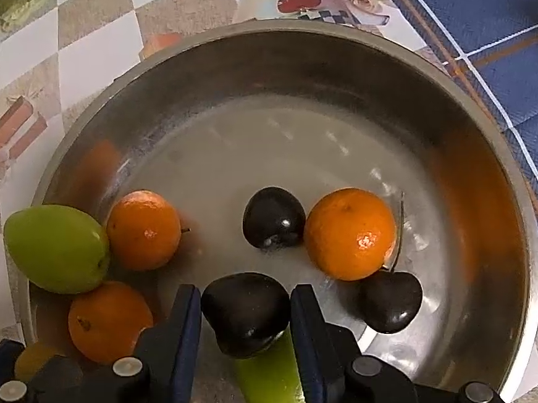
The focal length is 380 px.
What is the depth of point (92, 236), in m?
0.149
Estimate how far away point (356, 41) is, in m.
0.156
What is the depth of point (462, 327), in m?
0.137
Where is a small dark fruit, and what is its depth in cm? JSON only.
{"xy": [275, 216], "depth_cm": 15.5}
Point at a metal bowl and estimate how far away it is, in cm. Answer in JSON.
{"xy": [312, 110], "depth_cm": 18.3}
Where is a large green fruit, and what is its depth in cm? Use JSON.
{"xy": [58, 247], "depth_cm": 14.3}
